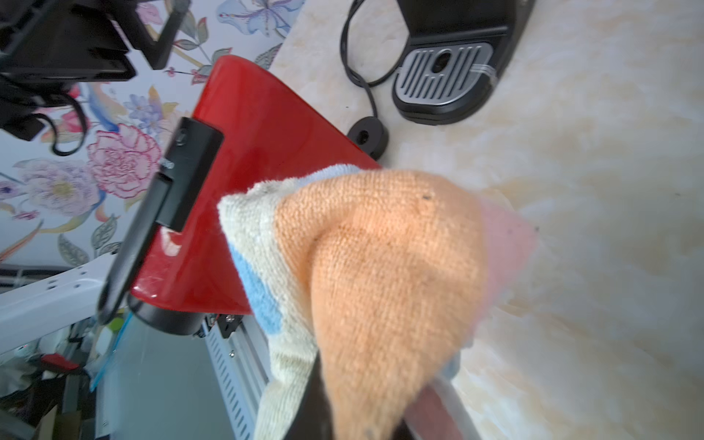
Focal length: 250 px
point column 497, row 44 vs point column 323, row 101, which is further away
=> point column 323, row 101
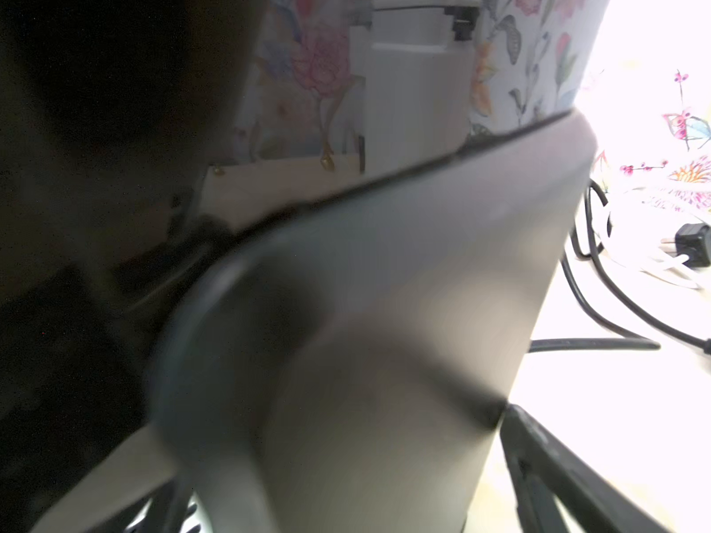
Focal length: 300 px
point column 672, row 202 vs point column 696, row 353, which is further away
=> point column 672, row 202
